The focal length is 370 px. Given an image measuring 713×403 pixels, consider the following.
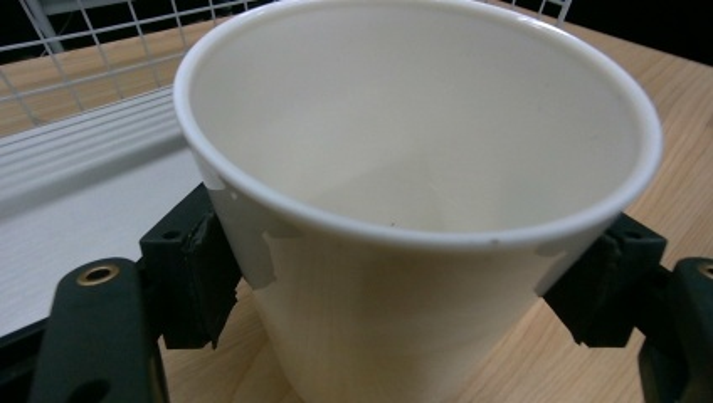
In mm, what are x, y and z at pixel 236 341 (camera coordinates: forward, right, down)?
(148, -49, 57)

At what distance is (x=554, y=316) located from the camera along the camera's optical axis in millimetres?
164

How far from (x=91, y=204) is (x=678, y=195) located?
336mm

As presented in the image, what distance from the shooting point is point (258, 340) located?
0.488 ft

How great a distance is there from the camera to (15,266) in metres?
0.151

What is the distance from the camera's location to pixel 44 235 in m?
0.162

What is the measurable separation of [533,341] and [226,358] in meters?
0.128

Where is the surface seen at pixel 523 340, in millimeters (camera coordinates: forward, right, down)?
(156, 72, 59)

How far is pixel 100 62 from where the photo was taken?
30.9 centimetres

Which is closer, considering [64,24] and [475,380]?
[475,380]

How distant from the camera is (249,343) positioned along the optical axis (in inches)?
5.81

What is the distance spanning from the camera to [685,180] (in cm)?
24.0

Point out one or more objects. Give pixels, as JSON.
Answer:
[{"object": "empty white paper cup", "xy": [421, 193]}]

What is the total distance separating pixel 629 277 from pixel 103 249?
0.612 feet

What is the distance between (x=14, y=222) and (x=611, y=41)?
0.547 metres

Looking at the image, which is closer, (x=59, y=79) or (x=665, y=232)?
(x=665, y=232)

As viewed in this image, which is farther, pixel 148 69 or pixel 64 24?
pixel 64 24

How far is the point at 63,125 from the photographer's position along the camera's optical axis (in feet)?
0.721
